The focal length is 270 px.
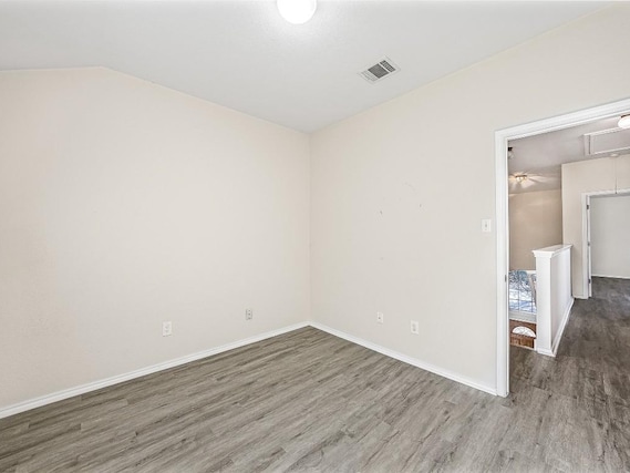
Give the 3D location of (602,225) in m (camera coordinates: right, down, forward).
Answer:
(7.68, -0.29, 7.38)

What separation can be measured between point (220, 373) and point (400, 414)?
1.56 meters

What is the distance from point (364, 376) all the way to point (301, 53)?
2732mm

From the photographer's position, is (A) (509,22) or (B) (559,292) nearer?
(A) (509,22)

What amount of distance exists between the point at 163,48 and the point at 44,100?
0.97 meters

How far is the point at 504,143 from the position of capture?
2145 millimetres

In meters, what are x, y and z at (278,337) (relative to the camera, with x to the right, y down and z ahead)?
(-0.45, 1.24, 3.35)

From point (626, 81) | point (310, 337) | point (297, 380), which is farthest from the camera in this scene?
point (310, 337)

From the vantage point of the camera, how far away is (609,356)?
2.78 m

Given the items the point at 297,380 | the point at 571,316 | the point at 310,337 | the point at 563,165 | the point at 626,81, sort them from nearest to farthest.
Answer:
1. the point at 626,81
2. the point at 297,380
3. the point at 310,337
4. the point at 571,316
5. the point at 563,165

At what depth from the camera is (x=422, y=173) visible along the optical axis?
2.62 meters

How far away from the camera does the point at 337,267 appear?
348cm

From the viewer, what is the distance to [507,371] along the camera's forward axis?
211cm

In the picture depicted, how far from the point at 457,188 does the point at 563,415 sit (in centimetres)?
177

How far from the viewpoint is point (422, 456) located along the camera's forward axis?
5.12 ft

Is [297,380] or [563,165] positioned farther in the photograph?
[563,165]

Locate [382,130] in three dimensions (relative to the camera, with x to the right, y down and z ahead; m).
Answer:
(0.72, -1.14, 2.94)

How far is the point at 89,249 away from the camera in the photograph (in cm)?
219

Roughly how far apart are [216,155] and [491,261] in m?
2.77

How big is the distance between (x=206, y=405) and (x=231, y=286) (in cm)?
124

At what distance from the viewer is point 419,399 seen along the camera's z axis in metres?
2.11

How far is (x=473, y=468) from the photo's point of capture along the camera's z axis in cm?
148

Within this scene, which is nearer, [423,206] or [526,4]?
[526,4]
